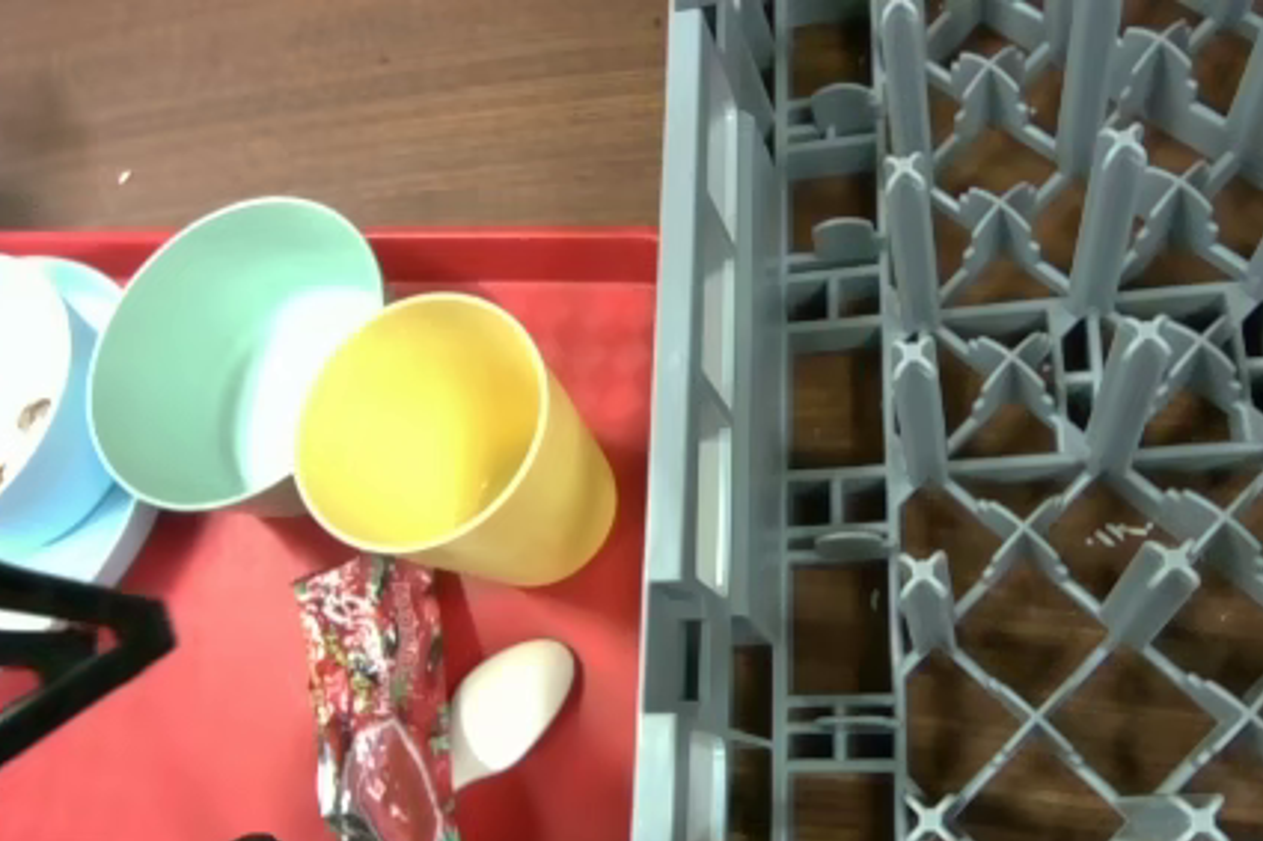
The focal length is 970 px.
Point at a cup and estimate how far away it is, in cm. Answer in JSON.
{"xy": [450, 459], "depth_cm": 31.6}
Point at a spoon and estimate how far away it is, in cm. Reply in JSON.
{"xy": [515, 687], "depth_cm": 31.5}
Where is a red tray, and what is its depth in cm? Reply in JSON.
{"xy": [173, 771], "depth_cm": 34.7}
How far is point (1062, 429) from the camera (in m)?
0.292
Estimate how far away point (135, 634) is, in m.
0.250
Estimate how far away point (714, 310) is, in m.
0.262
